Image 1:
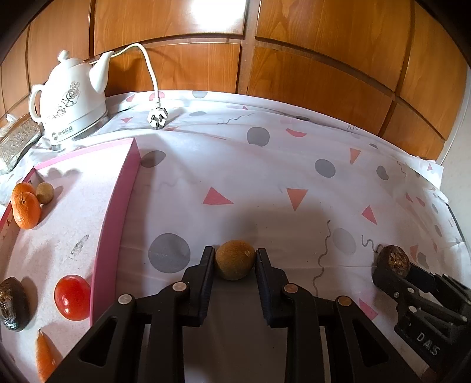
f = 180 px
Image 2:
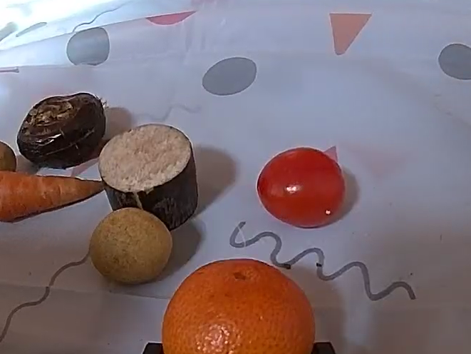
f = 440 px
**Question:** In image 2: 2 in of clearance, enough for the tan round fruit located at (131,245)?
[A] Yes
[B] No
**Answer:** [A] Yes

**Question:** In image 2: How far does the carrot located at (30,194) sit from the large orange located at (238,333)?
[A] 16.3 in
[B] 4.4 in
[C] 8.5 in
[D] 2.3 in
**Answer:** [B] 4.4 in

